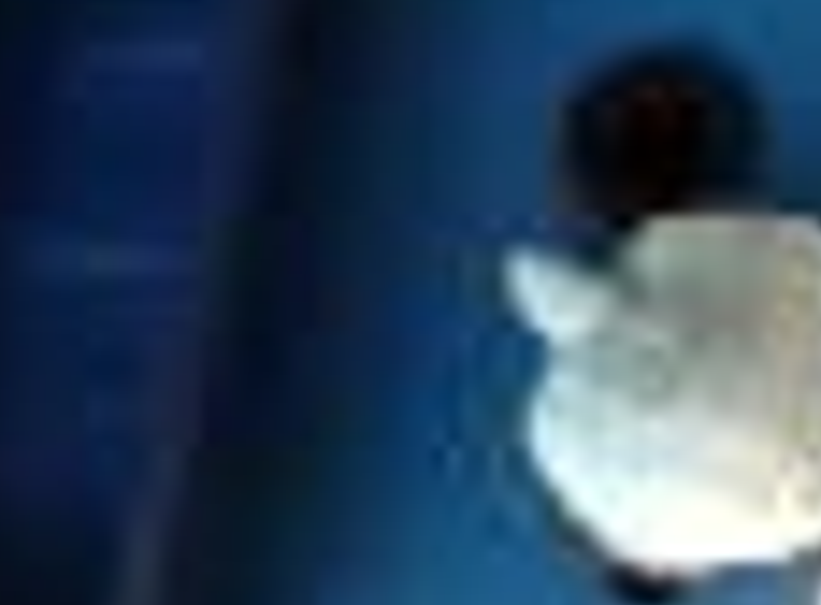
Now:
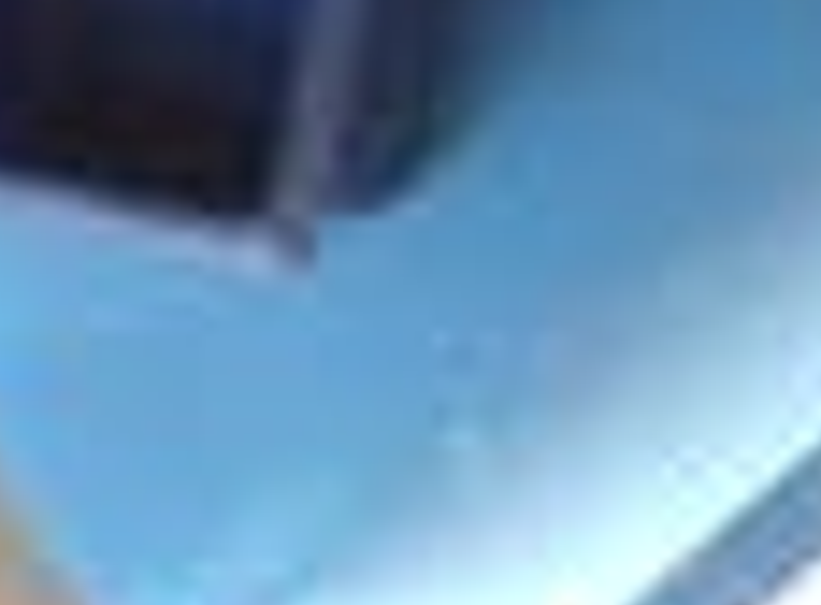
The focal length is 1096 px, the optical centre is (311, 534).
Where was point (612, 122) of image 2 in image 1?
out of view
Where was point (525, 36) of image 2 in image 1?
out of view
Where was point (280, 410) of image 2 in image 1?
out of view
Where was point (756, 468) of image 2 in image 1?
out of view
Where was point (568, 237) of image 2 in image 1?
out of view
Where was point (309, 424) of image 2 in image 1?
out of view
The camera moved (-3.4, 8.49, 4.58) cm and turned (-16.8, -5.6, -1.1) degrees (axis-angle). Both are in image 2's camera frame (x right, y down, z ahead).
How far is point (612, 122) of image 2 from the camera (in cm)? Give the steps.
Same point in image 1: out of view, so can't triangulate
Depth by eye ≈ 35.5 cm
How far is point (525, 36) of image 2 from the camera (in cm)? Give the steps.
Same point in image 1: out of view, so can't triangulate
Depth by eye ≈ 36.5 cm
